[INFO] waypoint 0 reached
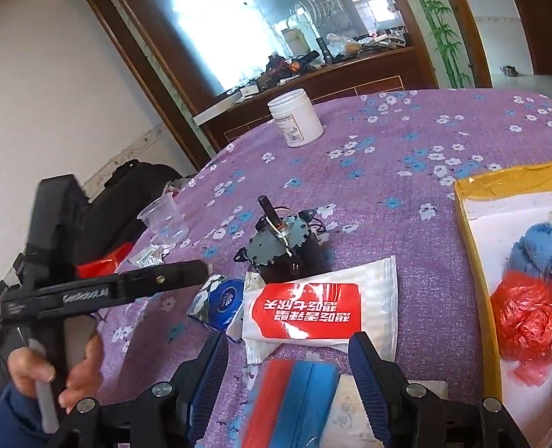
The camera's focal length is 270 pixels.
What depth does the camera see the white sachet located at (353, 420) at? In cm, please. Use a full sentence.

The scene depth at the white sachet located at (353, 420) is 11.1 centimeters.

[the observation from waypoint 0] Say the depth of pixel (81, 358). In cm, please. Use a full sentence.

The camera sees pixel (81, 358) at a depth of 14.4 centimeters.

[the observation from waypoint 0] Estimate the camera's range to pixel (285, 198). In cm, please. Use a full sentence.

The camera's distance to pixel (285, 198) comes out to 39.2 centimeters.

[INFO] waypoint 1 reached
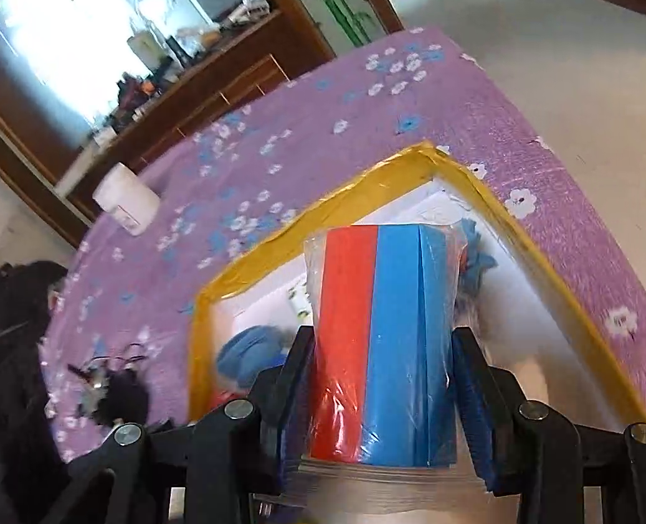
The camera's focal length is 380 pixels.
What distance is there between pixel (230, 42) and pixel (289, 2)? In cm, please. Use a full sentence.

A straight line from pixel (230, 42) to pixel (289, 2) would be 22.3 centimeters long.

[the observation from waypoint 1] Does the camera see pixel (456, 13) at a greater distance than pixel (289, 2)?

yes

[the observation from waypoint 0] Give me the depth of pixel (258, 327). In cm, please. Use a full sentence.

The camera sees pixel (258, 327) at a depth of 17.8 centimeters.

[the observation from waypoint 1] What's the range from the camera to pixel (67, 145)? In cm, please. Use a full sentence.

Along the camera's viewing axis, pixel (67, 145) is 144.2 centimeters out.

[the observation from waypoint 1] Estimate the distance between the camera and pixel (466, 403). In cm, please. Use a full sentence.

Relative to the camera, pixel (466, 403) sits at a depth of 9.4 centimeters.

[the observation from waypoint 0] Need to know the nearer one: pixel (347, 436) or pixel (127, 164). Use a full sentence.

Of pixel (347, 436) and pixel (127, 164), nearest the camera position is pixel (347, 436).

